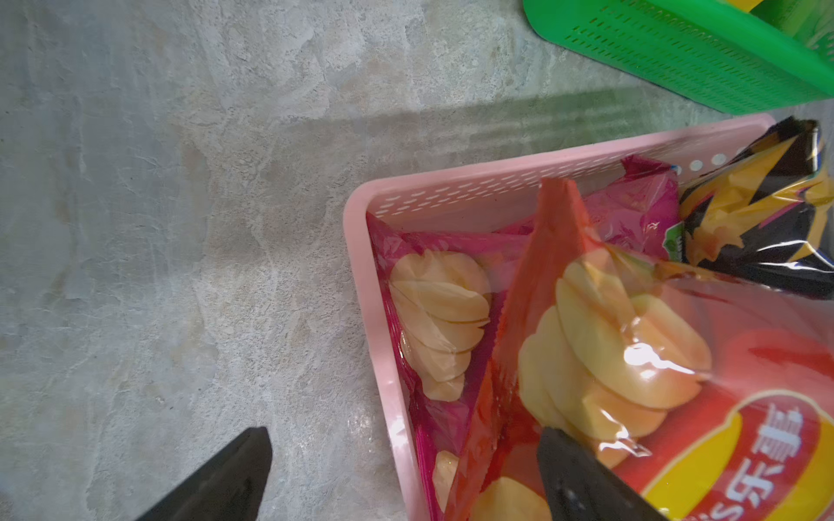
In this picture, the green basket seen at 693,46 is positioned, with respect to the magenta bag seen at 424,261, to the right.
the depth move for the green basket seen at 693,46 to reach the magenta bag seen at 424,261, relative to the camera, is closer
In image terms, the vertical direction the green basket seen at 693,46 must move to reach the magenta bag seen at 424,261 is down.
